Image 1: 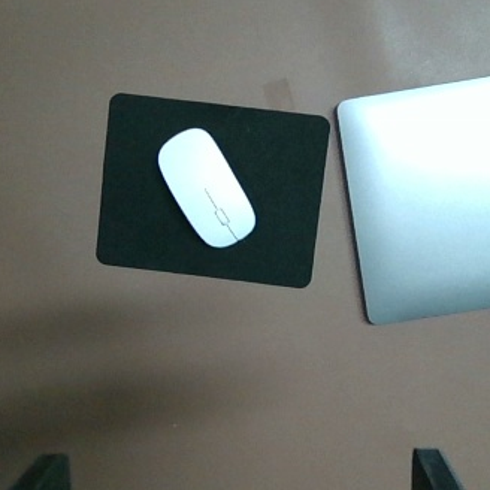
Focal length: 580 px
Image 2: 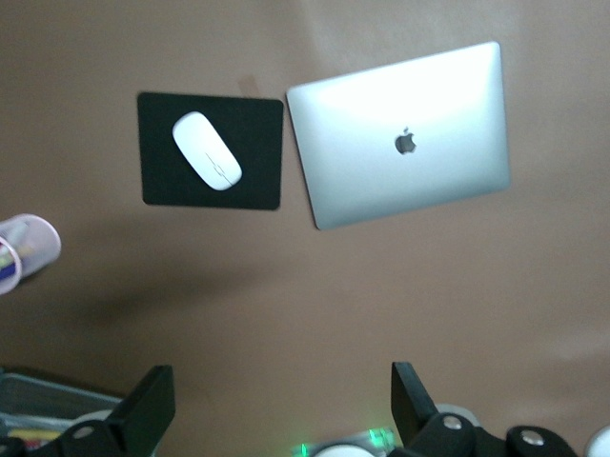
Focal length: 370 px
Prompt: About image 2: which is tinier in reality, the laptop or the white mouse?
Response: the white mouse

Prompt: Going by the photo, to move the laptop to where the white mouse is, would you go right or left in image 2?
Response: left

